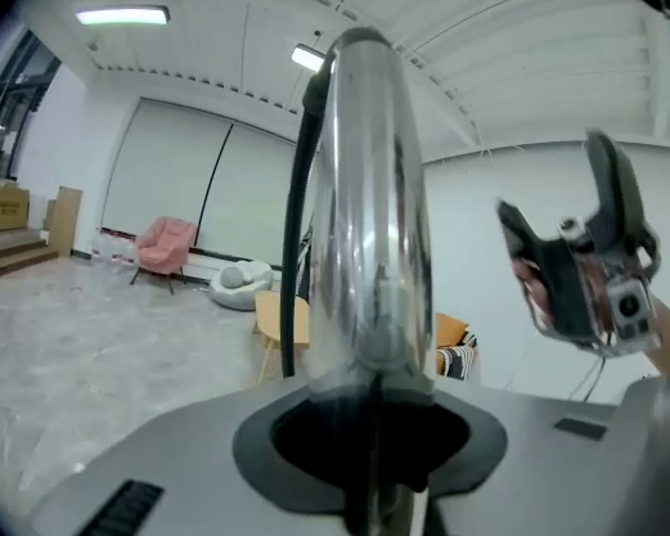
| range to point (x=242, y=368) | 52.8 inches. |
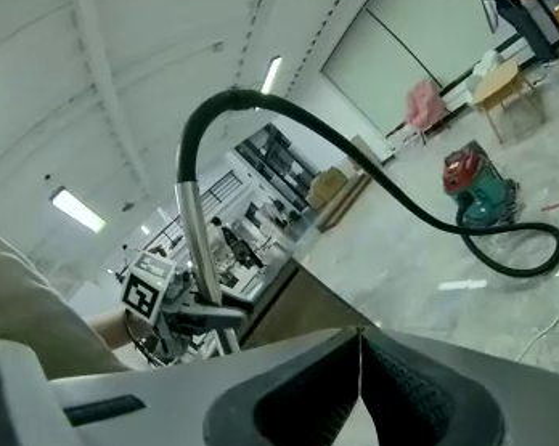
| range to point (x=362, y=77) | 164.7 inches. |
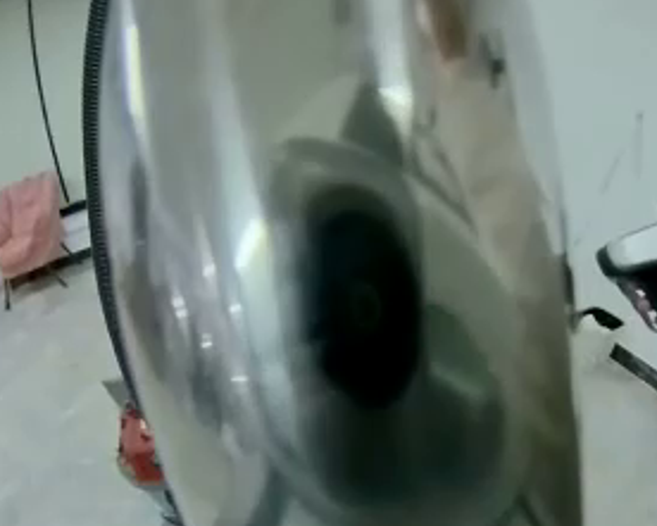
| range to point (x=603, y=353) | 49.6 inches. |
